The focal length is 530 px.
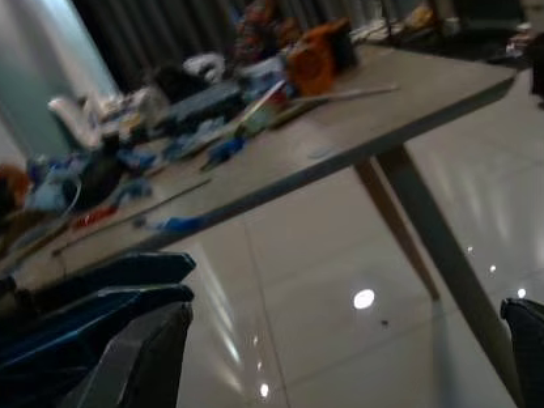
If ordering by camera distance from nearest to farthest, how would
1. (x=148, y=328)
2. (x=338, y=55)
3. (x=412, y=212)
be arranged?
(x=148, y=328) < (x=412, y=212) < (x=338, y=55)

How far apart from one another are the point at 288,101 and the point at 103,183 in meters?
0.336

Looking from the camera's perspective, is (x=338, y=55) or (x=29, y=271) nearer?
(x=29, y=271)

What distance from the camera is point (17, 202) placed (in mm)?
1012

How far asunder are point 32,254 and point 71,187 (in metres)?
0.132

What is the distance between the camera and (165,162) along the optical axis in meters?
0.916

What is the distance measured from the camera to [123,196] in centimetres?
85.7

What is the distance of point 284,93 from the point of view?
91.8 cm

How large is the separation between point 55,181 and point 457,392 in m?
0.914

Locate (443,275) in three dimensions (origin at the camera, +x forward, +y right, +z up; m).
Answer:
(0.752, 0.249, -0.103)

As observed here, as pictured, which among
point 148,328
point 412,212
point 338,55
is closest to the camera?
point 148,328

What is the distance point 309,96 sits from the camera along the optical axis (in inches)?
35.63

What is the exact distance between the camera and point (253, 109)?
0.893 meters

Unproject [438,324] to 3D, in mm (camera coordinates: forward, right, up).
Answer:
(1344, 434, -314)

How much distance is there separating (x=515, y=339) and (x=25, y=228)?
2.990 ft

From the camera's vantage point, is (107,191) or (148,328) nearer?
(148,328)

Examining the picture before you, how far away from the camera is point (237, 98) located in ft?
3.302

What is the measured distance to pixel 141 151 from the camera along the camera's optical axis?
973 millimetres

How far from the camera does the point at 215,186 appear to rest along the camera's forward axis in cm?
72.5

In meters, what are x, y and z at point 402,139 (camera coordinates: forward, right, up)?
(0.623, 0.153, 0.076)

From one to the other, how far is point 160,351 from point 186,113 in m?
0.950
